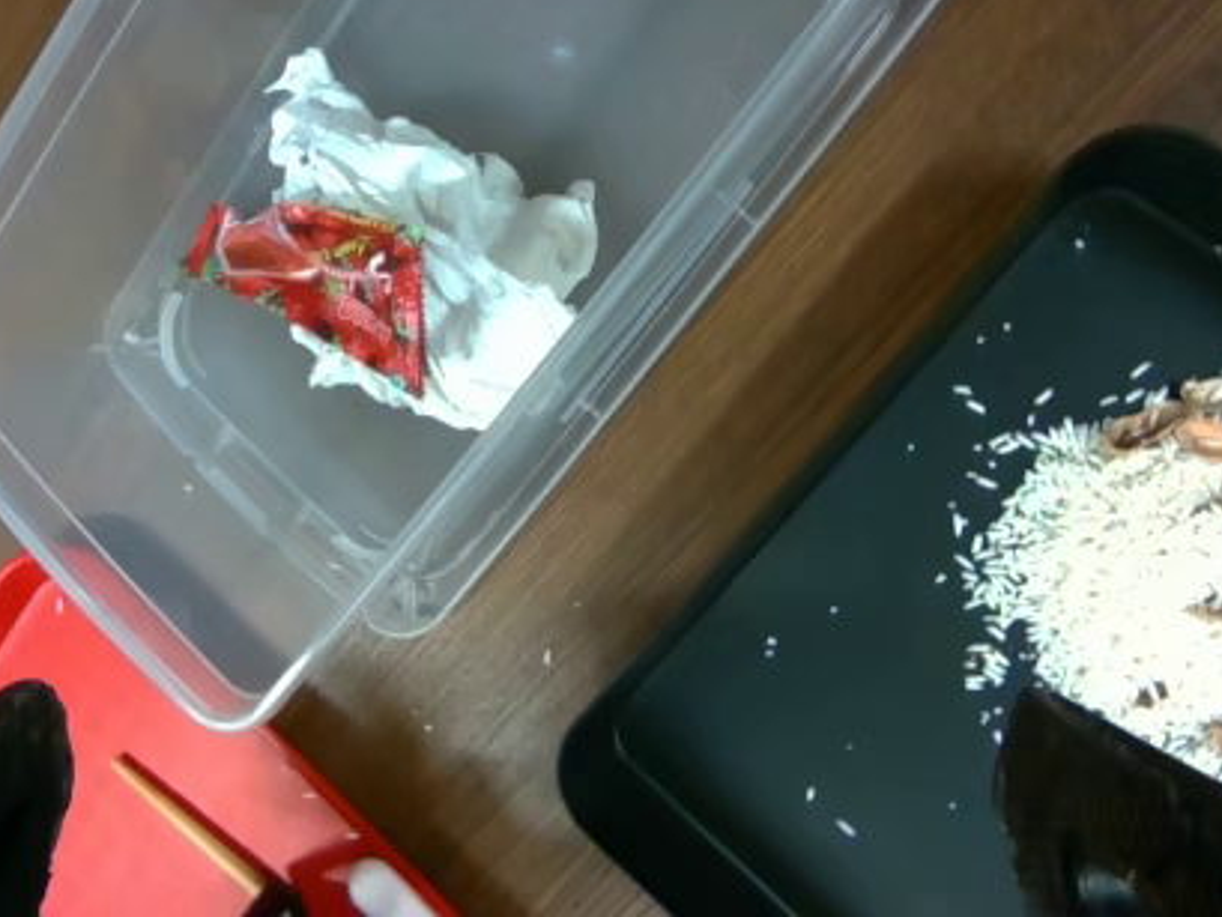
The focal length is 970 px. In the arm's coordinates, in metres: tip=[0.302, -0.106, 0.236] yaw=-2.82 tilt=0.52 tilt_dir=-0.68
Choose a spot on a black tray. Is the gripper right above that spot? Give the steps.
Black tray: at (1169, 255)
Spot straight below the gripper: (745, 482)
Gap right in the picture ≈ 0.125 m
Gap up in the picture ≈ 0.073 m
Picture right, in the arm's axes = (cos(yaw), sin(yaw)) = (cos(-2.82), sin(-2.82)) = (-0.949, -0.316)
Picture up, in the arm's axes = (-sin(yaw), cos(yaw)) = (0.316, -0.949)
Move = gap right × picture right + gap up × picture up = 0.125 × (-0.949, -0.316) + 0.073 × (0.316, -0.949) = (-0.096, -0.109) m
Goal = tip + move = (0.302, -0.106) + (-0.096, -0.109) = (0.206, -0.215) m
Length of the move = √((-0.096)² + (-0.109)²) = 0.145 m
Lined up (within 0.02 m)? 0.145 ≥ 0.02, so no
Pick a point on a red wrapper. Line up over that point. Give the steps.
Red wrapper: at (318, 261)
Spot straight below the gripper: (745, 482)
Gap right in the picture ≈ -0.143 m
Gap up in the picture ≈ 0.075 m
Picture right, in the arm's axes = (cos(yaw), sin(yaw)) = (cos(-2.82), sin(-2.82)) = (-0.949, -0.316)
Picture up, in the arm's axes = (-sin(yaw), cos(yaw)) = (0.316, -0.949)
Move = gap right × picture right + gap up × picture up = -0.143 × (-0.949, -0.316) + 0.075 × (0.316, -0.949) = (0.159, -0.026) m
Goal = tip + move = (0.302, -0.106) + (0.159, -0.026) = (0.461, -0.132) m
Length of the move = √(0.159² + (-0.026)²) = 0.161 m
Lined up before the move (within 0.02 m)? 0.161 ≥ 0.02, so no
